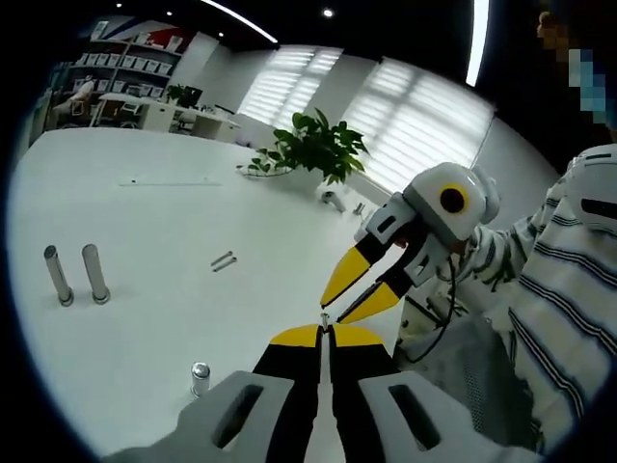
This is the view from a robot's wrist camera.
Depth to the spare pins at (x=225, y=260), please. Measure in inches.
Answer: 11.4
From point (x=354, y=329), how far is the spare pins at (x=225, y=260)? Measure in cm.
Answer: 25.5
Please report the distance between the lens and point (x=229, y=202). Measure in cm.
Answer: 45.8
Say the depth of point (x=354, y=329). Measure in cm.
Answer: 9.8
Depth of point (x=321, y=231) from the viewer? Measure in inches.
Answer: 23.7
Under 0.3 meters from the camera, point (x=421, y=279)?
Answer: yes
